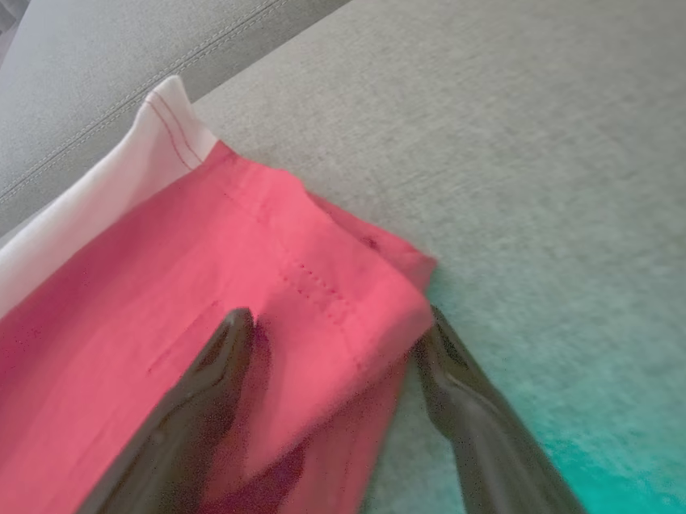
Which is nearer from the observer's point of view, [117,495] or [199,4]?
[117,495]

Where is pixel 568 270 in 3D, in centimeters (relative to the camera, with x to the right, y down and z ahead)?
(5.2, 0.3, 9.3)

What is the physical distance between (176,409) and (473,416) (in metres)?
0.056

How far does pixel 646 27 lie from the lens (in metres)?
0.122

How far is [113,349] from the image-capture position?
0.386 feet

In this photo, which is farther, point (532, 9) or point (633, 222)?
point (532, 9)

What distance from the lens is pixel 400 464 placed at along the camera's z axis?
0.085m

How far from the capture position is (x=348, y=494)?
8.2 cm

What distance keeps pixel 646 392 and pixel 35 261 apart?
16.6 centimetres

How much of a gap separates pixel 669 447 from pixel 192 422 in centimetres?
8.8

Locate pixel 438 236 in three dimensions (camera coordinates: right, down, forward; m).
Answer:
(0.026, -0.005, 0.110)

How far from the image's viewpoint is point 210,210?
0.141 meters

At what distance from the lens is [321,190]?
13.7 centimetres

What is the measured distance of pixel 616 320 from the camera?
0.084 meters

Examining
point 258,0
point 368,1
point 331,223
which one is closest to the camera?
point 331,223

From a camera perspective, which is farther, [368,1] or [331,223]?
[368,1]

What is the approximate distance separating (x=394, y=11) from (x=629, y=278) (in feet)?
0.526

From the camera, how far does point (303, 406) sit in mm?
86

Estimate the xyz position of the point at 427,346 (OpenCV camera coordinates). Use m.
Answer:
(0.019, 0.020, 0.088)

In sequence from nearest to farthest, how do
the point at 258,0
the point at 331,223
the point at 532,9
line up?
the point at 331,223 < the point at 532,9 < the point at 258,0

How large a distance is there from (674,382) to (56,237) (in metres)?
0.168

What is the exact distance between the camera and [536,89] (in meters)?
0.125

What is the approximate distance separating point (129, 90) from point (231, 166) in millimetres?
299
